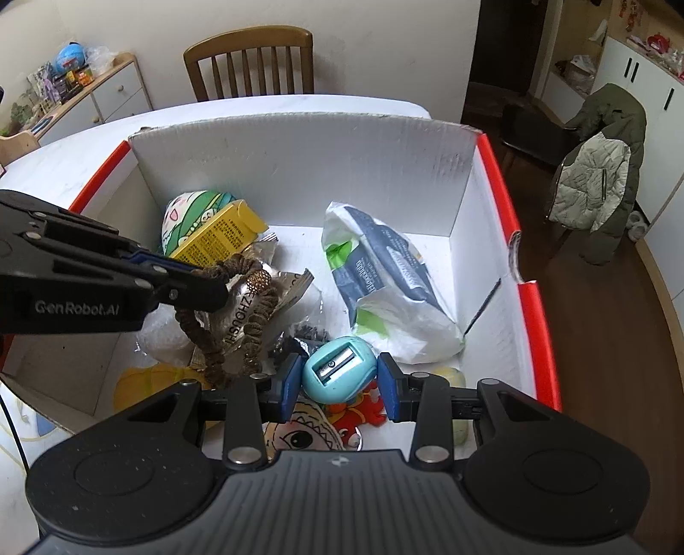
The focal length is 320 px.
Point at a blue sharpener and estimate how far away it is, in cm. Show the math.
Pixel: (340, 374)
Endpoints: (310, 398), (366, 343)
Apparent span = √((366 - 310)² + (398 - 343)²) = 78 px
True span ≈ 3.5 cm
Distance from the camera = focal length · true span / apparent span = 320 · 3.5 / 78 = 14.4 cm
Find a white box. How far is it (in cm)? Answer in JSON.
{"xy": [299, 171], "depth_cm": 23.0}
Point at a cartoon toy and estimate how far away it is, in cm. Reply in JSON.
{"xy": [308, 431], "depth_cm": 14.8}
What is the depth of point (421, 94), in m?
1.015
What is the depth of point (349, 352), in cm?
13.8
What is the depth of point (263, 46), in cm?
79.1
